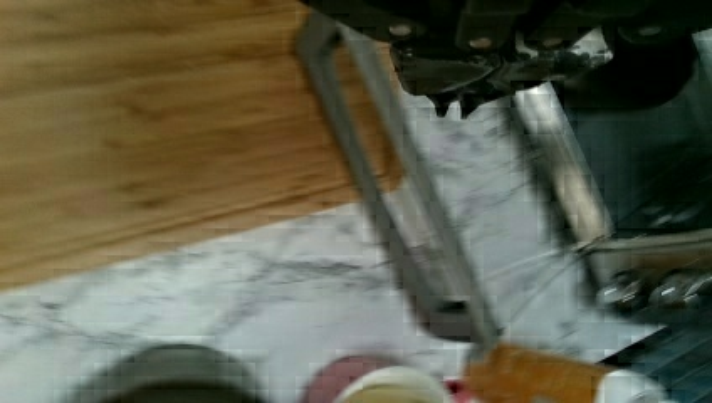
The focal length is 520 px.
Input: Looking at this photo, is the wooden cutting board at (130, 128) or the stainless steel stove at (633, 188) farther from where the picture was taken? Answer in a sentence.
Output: The stainless steel stove is further away.
